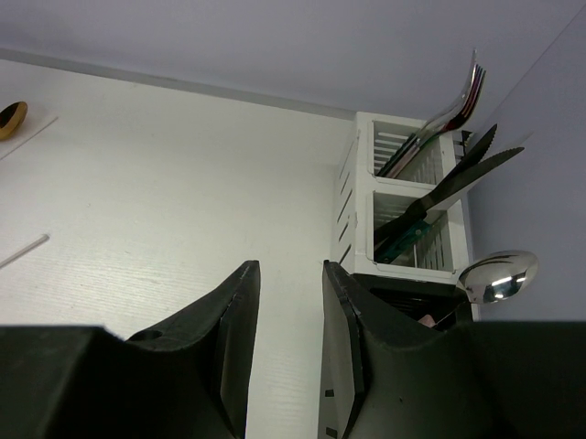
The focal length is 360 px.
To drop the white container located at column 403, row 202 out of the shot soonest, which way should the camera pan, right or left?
left
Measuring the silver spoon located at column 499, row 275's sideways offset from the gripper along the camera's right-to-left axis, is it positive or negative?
negative
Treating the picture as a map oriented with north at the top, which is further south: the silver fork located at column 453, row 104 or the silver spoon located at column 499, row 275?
the silver spoon
